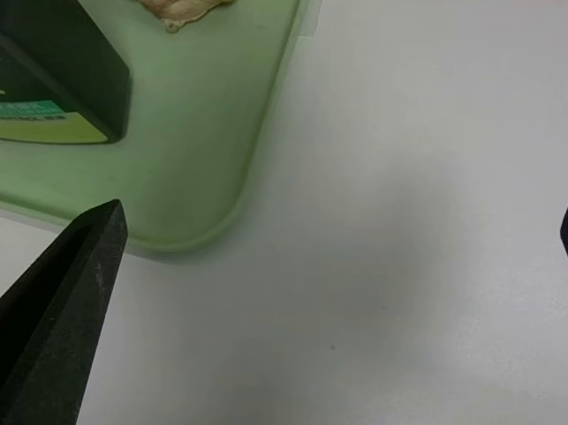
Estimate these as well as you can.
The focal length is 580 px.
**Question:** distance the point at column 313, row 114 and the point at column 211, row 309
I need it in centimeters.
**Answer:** roughly 9.3 centimetres

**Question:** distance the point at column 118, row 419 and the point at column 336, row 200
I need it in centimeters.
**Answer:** roughly 12.5 centimetres

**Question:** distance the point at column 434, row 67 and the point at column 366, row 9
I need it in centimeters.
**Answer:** roughly 4.0 centimetres

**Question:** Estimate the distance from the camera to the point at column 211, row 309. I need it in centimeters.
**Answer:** 23.4 centimetres.

